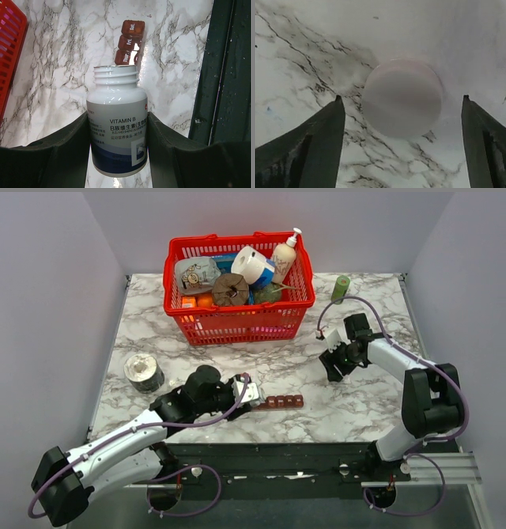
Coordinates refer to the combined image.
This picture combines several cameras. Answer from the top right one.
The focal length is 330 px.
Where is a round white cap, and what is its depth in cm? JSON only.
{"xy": [403, 99], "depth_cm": 16.1}
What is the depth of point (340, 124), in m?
0.139
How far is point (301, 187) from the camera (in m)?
0.090
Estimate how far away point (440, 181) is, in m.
0.194
